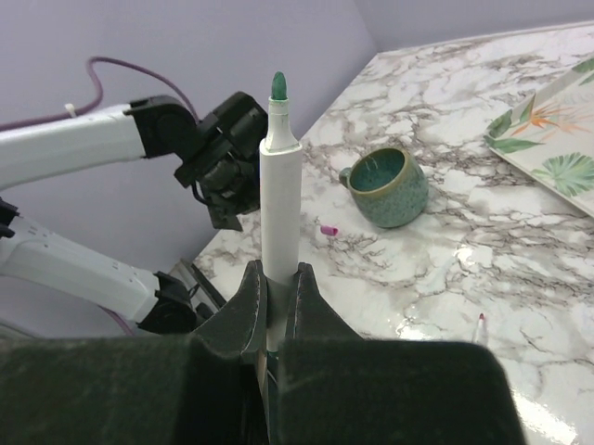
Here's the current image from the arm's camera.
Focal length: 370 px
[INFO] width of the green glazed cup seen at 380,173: 3.8 inches
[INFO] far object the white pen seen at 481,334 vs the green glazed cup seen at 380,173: the green glazed cup
